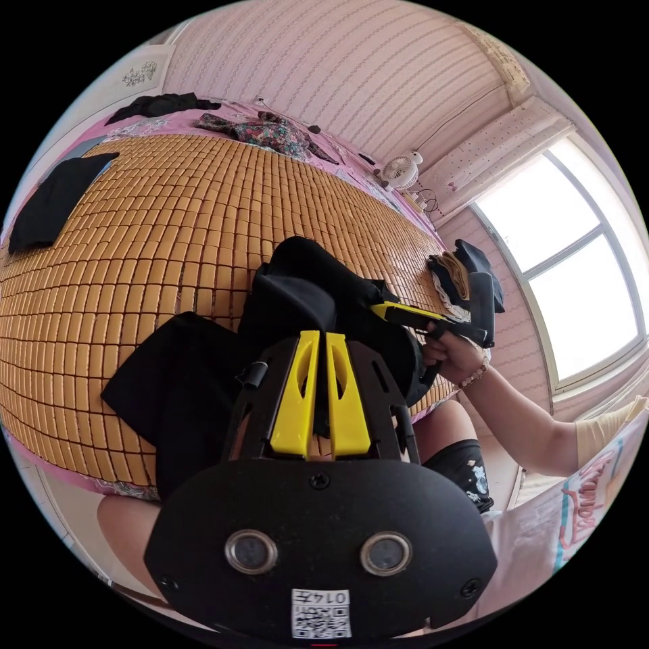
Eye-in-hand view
Query: Please report the distance between the lens and pixel <351, 427>.
Result: Around 2.7 inches
Query: Which of pixel <311, 169> and pixel <472, 218> is at the front, depth-wise?
Result: Pixel <311, 169>
Query: What's the camera's distance to pixel <201, 279>?
Result: Around 10.0 inches
Query: Give me the range from the camera to pixel <211, 320>.
Result: Around 9.6 inches
Query: Please compute the straight-line distance between pixel <311, 169> and pixel <455, 331>.
Result: Around 31.1 inches
